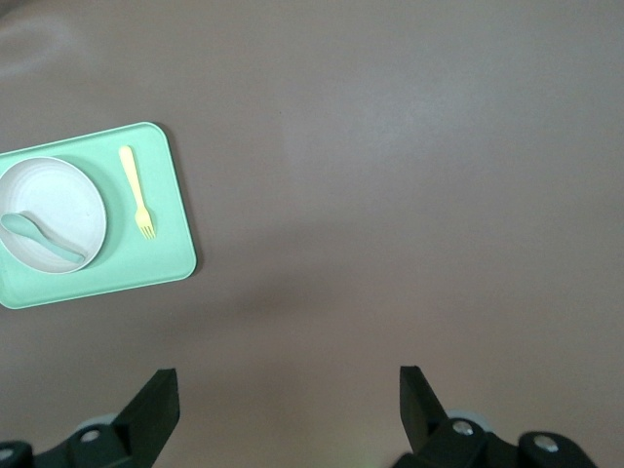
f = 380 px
Find the depth of the spot at pixel (380, 419). approx. 674 millimetres
At what distance from the camera does the spot at pixel (480, 381) appear? approx. 649 millimetres
How much distance separates the camera from the spot at pixel (40, 42)? approx. 600 millimetres
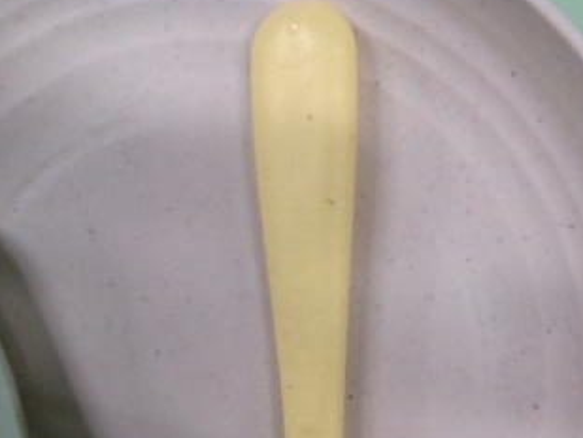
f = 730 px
Find the depth of the spot at pixel (287, 280). approx. 150 millimetres
At what distance from the camera does the spot at pixel (419, 208) appear? approx. 155 millimetres
How much distance separates the camera from the spot at pixel (89, 42)? approx. 162 millimetres
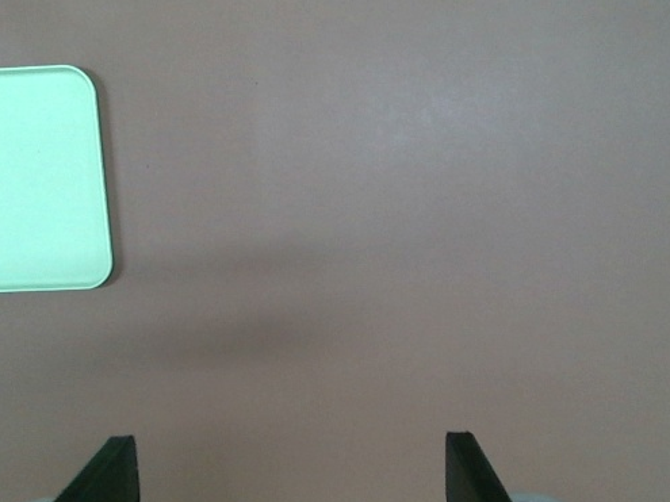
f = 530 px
Find the depth of the spot at pixel (222, 35). approx. 601 millimetres
At what distance from the camera does the spot at pixel (634, 198) appear? approx. 622 millimetres
How much distance separates the camera from the spot at pixel (669, 259)? approx. 632 millimetres
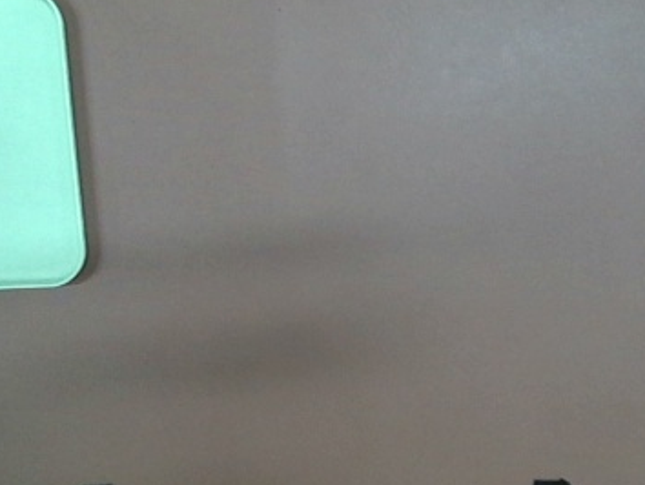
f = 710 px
Find the depth of the spot at pixel (195, 283). approx. 657 millimetres
At what distance from the camera does the spot at pixel (352, 438) appear? approx. 665 millimetres
How much distance separates the camera from the spot at pixel (226, 0)? approx. 616 millimetres
